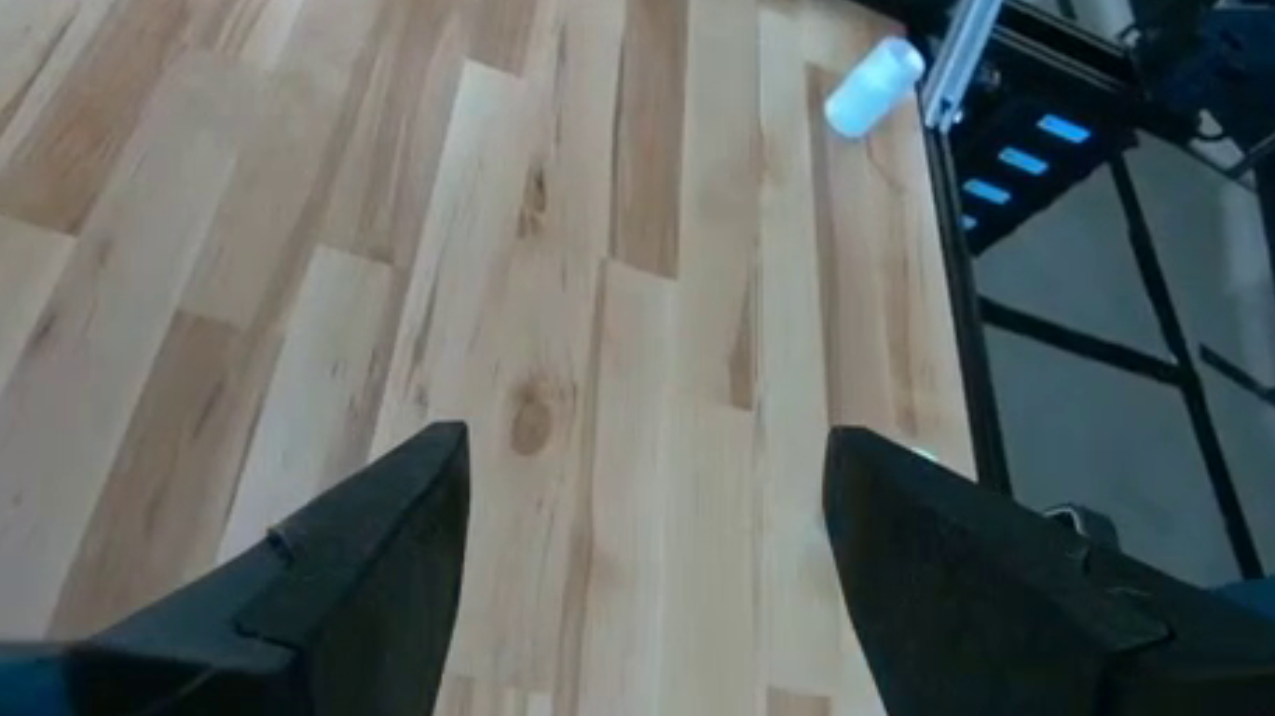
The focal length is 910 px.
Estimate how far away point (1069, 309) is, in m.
2.01
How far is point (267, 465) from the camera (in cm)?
34.6
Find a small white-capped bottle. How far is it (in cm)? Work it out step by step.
Pixel: (890, 71)
Edges: (833, 128), (914, 47)
Apparent span = √((914 - 833)² + (128 - 47)²) = 115 px
True span ≈ 6.8 cm
Depth = focal length × true span / apparent span = 910 × 6.8 / 115 = 53.8 cm
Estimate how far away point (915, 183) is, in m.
0.59
